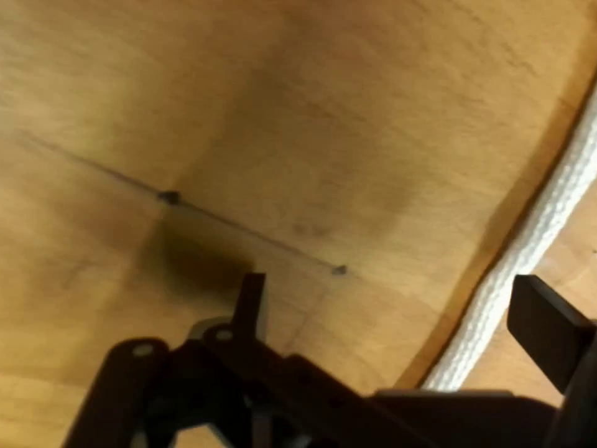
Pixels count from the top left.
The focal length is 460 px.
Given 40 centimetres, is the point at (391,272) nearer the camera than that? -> yes
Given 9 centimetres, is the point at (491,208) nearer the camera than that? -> no
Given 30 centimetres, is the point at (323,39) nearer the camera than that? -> yes
